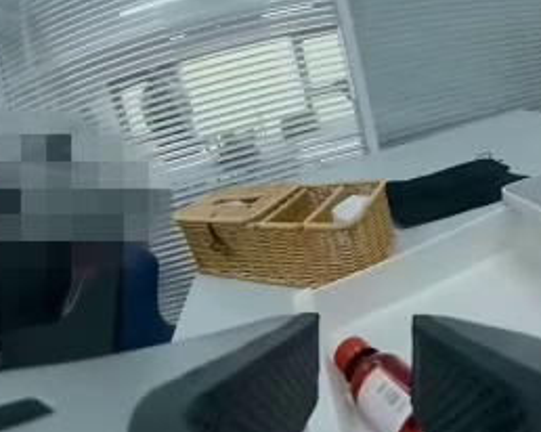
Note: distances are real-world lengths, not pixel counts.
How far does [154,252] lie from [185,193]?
198 millimetres

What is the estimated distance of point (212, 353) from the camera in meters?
0.08

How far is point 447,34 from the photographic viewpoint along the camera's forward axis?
72.9 centimetres

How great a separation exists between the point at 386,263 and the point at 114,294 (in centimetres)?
36.2

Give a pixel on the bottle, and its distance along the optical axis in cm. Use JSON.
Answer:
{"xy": [378, 391], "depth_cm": 18.3}

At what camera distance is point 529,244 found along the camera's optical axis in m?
0.24

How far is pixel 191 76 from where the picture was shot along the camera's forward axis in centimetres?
80.9

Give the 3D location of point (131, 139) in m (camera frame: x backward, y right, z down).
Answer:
(-0.873, -0.390, -0.196)

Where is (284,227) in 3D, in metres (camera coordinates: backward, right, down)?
(-0.358, 0.015, 0.013)

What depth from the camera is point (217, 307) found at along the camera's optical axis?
0.42m

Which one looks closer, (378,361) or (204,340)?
(204,340)

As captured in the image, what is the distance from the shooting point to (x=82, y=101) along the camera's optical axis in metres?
0.84

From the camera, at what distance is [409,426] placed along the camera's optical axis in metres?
0.16

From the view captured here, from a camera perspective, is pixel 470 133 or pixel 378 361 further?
pixel 470 133

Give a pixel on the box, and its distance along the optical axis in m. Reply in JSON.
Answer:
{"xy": [518, 290], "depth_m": 0.229}

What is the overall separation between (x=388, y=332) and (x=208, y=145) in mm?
730

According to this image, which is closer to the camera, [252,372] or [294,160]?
[252,372]

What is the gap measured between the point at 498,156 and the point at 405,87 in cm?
38.4

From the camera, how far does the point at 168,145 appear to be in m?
0.88
